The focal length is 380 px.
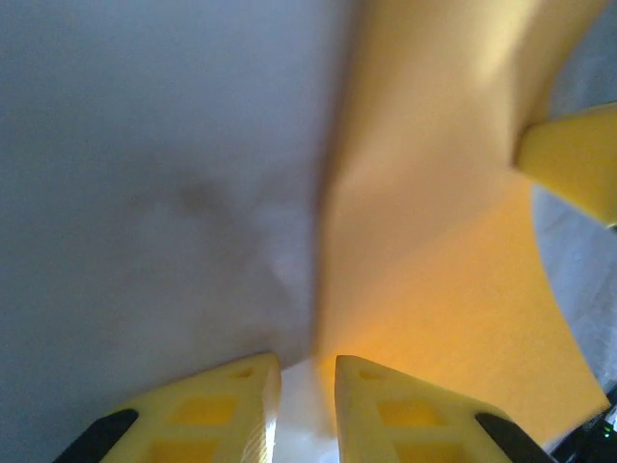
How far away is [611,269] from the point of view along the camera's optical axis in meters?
0.250

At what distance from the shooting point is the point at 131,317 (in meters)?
0.068

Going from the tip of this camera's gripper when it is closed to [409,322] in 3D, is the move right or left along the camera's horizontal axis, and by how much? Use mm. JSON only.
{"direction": "right", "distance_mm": 33}

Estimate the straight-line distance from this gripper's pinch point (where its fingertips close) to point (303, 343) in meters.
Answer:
0.007

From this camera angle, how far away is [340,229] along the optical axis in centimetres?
9.1

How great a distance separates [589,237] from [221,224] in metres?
0.213

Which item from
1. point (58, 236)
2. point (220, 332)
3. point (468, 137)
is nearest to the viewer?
point (58, 236)

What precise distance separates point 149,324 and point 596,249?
0.802ft

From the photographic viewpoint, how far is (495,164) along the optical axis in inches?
4.80

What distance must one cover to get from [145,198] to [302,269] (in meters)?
0.039

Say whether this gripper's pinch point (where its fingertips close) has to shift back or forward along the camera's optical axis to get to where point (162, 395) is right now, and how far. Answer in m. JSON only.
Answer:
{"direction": "back", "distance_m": 0.024}

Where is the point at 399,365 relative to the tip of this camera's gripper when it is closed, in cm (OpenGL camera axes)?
(3.1, -0.8, -3.0)

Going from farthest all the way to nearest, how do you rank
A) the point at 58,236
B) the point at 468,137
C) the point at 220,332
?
the point at 468,137 > the point at 220,332 > the point at 58,236

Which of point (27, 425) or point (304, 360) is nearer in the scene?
point (27, 425)

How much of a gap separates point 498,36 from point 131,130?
99 millimetres

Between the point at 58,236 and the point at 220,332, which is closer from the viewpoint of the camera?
the point at 58,236

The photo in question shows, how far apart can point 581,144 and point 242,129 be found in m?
0.099

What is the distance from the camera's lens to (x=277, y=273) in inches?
3.34

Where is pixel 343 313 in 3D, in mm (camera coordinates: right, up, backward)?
(11, -21, -103)

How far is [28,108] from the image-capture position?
5.0 cm

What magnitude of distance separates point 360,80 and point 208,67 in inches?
1.32

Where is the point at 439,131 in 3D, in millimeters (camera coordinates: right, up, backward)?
(37, 27, -101)

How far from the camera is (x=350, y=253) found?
0.096 meters

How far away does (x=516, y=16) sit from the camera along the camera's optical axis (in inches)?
4.08

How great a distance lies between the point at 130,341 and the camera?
0.070 meters

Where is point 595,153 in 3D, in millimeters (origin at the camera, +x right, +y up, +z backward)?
(82, 23, -104)

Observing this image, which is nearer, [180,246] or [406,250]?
[180,246]
